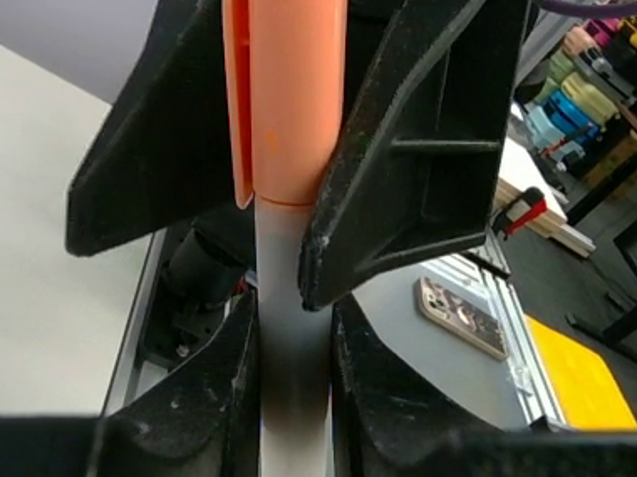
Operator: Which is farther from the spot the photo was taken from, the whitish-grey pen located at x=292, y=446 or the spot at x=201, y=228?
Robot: Of the whitish-grey pen located at x=292, y=446 and the spot at x=201, y=228, the one with the larger depth is the spot at x=201, y=228.
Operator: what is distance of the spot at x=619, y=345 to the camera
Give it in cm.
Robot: The camera is separated from the spot at x=619, y=345 by 359.0 cm.
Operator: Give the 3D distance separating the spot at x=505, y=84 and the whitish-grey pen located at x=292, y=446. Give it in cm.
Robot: A string stretched from the spot at x=505, y=84 to the whitish-grey pen located at x=292, y=446 would measure 8.9 cm.
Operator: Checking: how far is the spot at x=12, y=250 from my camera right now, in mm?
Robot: From the lens, the spot at x=12, y=250 is about 522 mm away.
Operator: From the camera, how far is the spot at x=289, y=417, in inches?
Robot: The camera sees the spot at x=289, y=417 at a depth of 5.2 in.
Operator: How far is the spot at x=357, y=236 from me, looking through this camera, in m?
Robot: The z-distance from the camera to the spot at x=357, y=236 is 0.115 m.
